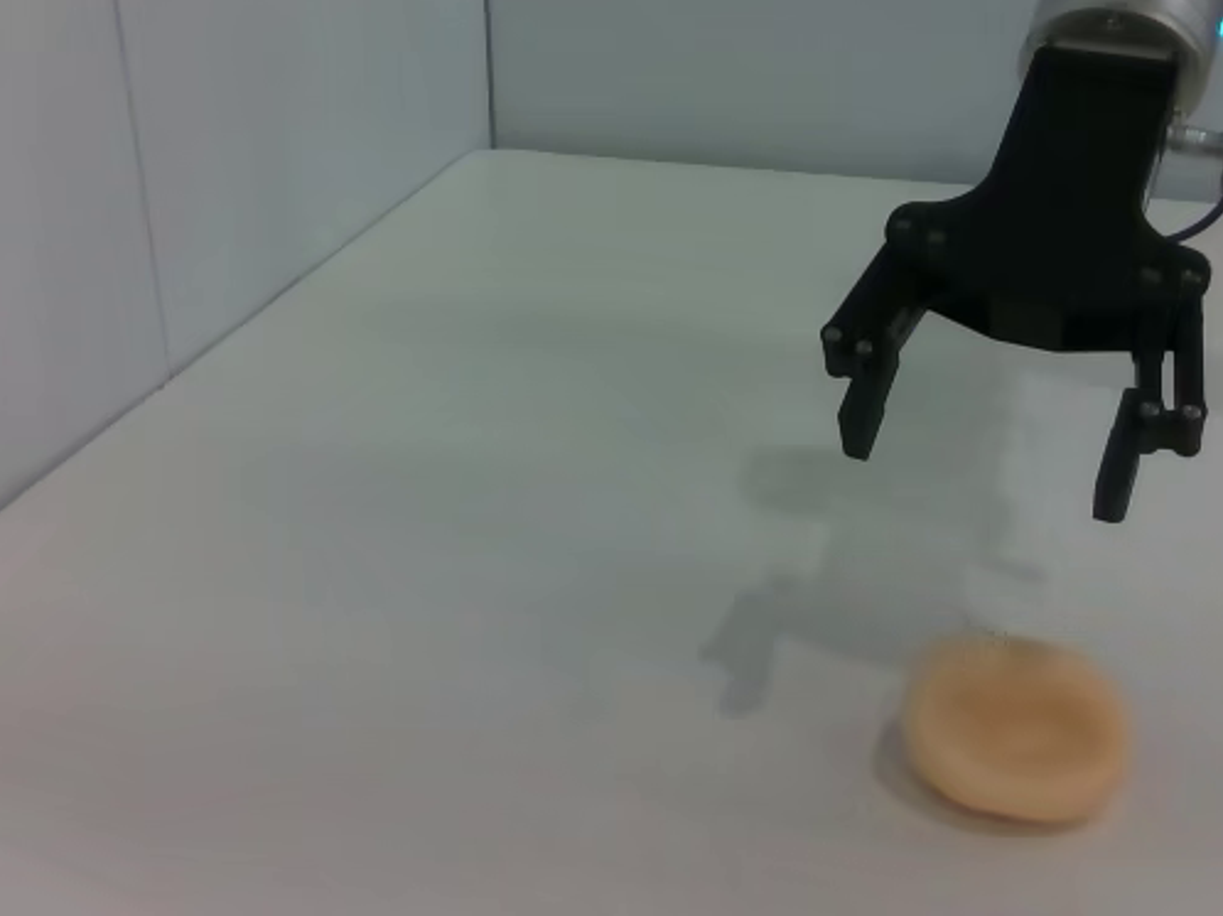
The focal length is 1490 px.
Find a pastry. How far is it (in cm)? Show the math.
Pixel: (1017, 725)
Edges: (993, 819), (1038, 638)
Span in the image = √((1038 - 993)² + (819 - 638)²) = 187 px
True span ≈ 5.5 cm
Distance from the camera = focal length × true span / span in the image = 1490 × 5.5 / 187 = 43.8 cm
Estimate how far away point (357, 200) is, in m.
0.817
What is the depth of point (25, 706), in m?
0.467
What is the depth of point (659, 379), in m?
0.675
